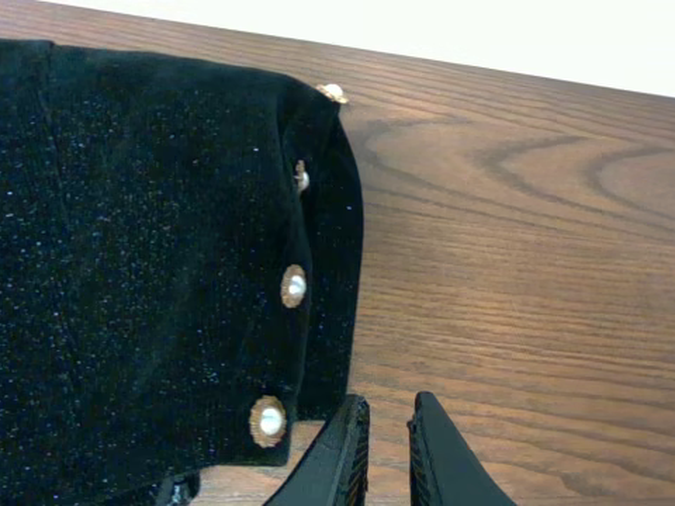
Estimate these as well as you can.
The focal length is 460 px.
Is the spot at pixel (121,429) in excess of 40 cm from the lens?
nope
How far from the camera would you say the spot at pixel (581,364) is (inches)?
12.4 in
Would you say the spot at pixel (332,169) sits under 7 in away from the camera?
nope
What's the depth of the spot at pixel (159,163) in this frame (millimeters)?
274 mm
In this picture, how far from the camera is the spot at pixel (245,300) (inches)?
9.7 in
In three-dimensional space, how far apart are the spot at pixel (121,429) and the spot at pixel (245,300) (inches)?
3.3 in
